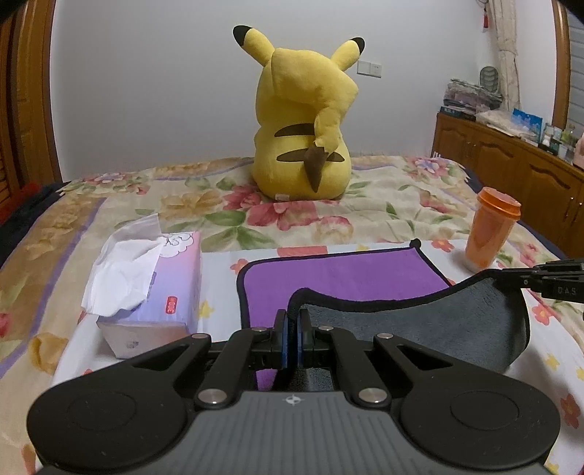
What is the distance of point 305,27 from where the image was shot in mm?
1108

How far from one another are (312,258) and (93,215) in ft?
1.55

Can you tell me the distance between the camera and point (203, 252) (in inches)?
15.00

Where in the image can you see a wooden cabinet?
(511, 164)

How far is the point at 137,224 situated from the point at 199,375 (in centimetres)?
24.1

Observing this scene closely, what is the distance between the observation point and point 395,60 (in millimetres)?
1286

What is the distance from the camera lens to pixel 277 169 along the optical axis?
1.792 feet

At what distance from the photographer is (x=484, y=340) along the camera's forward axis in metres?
0.20

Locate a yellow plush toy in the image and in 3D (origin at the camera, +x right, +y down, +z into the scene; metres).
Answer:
(302,124), at (0.016, -0.270, 0.524)

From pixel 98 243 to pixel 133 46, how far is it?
130.0cm

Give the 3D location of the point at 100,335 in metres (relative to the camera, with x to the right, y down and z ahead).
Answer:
(-0.210, 0.089, 0.228)

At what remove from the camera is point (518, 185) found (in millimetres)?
1022

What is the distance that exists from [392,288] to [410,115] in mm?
1653

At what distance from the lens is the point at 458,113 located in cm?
135.1

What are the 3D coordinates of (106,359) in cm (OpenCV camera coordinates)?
(-18.8, 10.6, 20.8)

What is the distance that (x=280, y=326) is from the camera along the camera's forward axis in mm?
114

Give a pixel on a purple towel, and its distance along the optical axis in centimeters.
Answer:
(343, 272), 35.5 centimeters

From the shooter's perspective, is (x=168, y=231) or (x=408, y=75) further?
(x=408, y=75)

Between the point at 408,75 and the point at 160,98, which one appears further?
the point at 408,75

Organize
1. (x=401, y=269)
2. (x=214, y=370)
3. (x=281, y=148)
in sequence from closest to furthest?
(x=214, y=370), (x=401, y=269), (x=281, y=148)

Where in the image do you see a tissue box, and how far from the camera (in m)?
(153,292), 0.219 m
